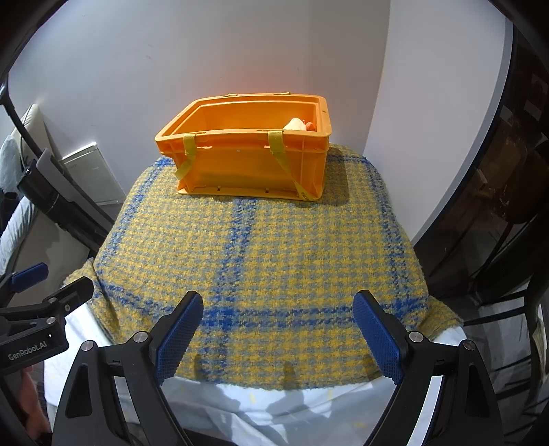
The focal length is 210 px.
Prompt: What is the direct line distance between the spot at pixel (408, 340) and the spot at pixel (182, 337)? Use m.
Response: 0.099

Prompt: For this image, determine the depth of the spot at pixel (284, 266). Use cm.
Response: 31.9

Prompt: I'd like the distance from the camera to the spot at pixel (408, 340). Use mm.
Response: 63

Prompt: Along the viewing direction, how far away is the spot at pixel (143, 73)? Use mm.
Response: 366

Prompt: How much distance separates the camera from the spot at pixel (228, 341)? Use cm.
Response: 24.7

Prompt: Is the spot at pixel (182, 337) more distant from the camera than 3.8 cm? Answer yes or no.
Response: Yes.

